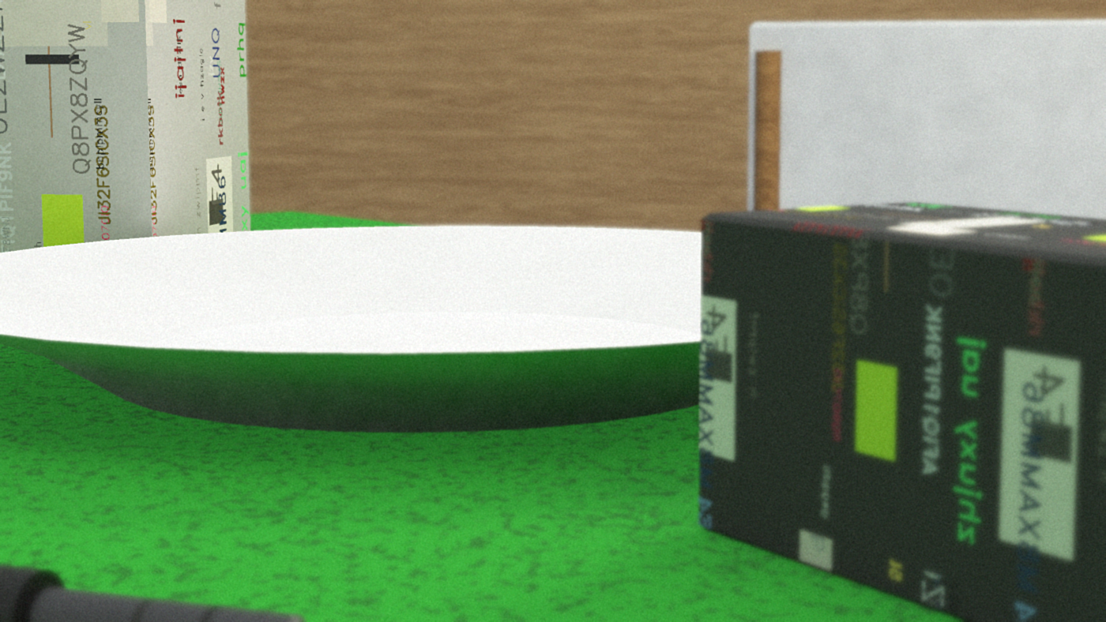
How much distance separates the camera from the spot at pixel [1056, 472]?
191 mm
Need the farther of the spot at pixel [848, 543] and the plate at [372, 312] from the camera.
The plate at [372, 312]
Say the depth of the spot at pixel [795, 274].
225 mm
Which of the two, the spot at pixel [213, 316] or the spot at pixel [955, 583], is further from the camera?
The spot at pixel [213, 316]
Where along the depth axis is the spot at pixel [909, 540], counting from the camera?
211 mm
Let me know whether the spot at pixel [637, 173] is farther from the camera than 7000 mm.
No
